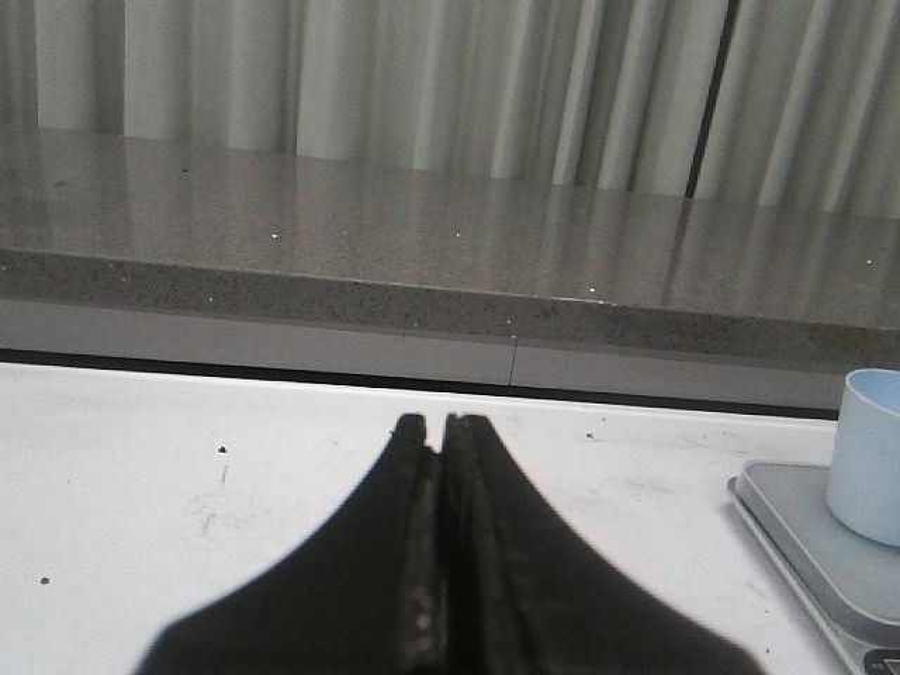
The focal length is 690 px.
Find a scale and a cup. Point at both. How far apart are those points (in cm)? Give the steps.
Scale: pixel (841, 573), depth: about 37.2 cm
Cup: pixel (864, 478), depth: about 39.2 cm
Gap across the image: about 5.1 cm
Depth gap = 39.2 - 37.2 = 2.0 cm
Total distance = sqrt(gap across the image^2 + depth gap^2) = sqrt(5.1^2 + 2.0^2) = 5.5 cm
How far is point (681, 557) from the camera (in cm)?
42.7
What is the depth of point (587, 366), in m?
0.61
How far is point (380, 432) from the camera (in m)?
0.53
